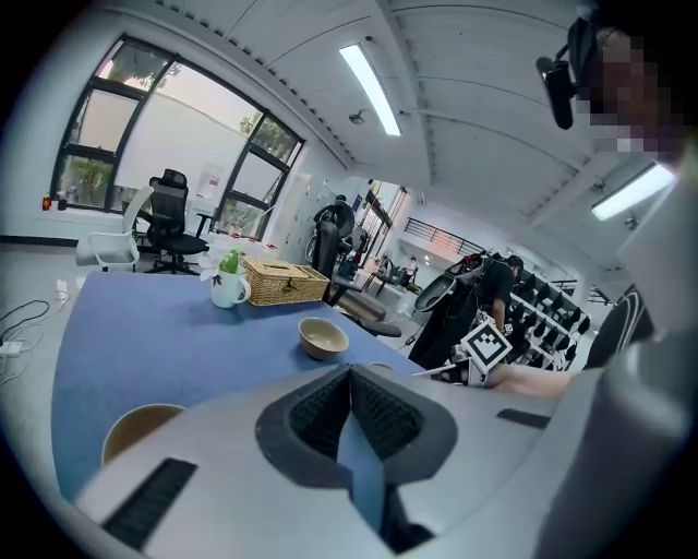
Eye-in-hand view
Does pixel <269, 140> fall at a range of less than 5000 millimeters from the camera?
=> Yes
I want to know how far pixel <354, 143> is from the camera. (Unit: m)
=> 2.63 meters or so.
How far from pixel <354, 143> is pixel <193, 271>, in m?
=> It comes to 3.44 meters.
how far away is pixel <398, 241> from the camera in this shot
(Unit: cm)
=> About 449 centimeters.
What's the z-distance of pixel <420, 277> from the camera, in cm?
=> 419 centimeters, roughly.
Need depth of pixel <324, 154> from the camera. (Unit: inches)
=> Its depth is about 111 inches.
